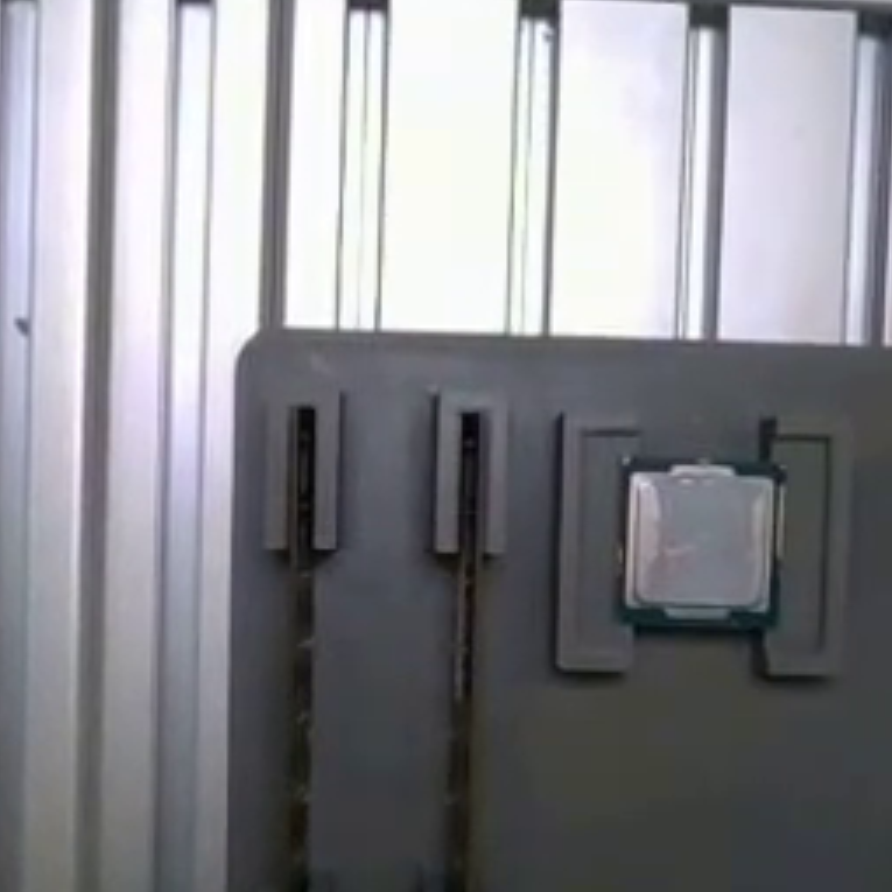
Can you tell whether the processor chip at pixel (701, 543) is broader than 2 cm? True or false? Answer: true
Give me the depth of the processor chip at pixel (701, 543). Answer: 11.9 in
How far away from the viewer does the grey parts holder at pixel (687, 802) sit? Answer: 12.5 in
